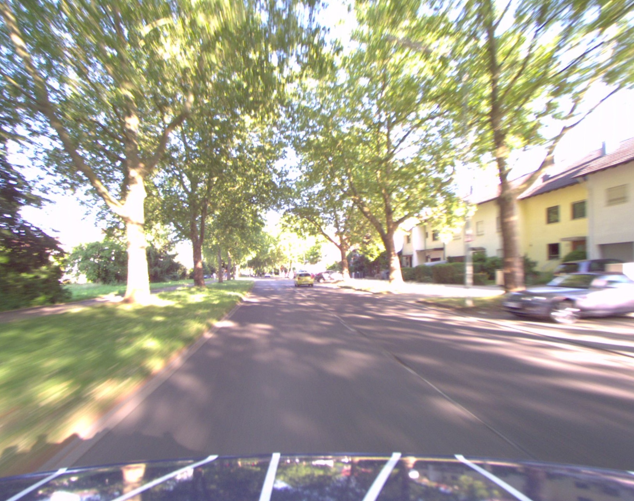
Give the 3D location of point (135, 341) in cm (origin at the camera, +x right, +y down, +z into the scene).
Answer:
(-418, 207, 751)

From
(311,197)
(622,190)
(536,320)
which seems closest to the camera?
(536,320)

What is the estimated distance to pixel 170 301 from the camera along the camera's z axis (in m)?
17.0

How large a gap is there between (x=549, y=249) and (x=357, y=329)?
25051mm

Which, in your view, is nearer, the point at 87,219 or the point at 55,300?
the point at 55,300

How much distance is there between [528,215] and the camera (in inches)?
1227

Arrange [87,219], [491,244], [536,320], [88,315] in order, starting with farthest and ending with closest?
1. [491,244]
2. [87,219]
3. [88,315]
4. [536,320]

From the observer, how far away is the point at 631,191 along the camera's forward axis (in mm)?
21722

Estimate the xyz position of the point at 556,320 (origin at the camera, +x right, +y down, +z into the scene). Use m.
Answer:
(5.78, 1.76, 9.44)

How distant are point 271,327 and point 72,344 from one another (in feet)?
17.1

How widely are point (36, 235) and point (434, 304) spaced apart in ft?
69.5

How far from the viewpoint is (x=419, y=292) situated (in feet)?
72.1

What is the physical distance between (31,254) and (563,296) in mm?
21941

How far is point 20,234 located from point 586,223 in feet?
110

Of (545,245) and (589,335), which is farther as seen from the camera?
(545,245)

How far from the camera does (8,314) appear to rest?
12.3m

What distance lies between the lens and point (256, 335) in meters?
9.13

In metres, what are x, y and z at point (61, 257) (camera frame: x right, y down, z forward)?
(-14.47, 0.40, 18.43)

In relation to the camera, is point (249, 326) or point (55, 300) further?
point (55, 300)

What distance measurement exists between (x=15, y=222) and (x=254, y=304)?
531 inches

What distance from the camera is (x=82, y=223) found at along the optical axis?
27.6 m

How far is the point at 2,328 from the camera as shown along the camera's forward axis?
883 cm

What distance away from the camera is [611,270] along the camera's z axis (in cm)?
1712
